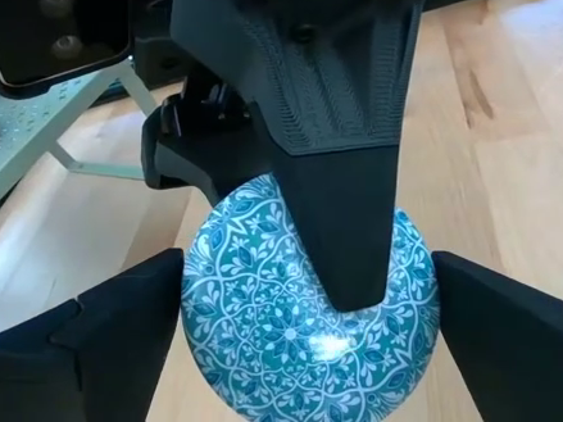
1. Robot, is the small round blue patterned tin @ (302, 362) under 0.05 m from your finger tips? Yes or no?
Yes.
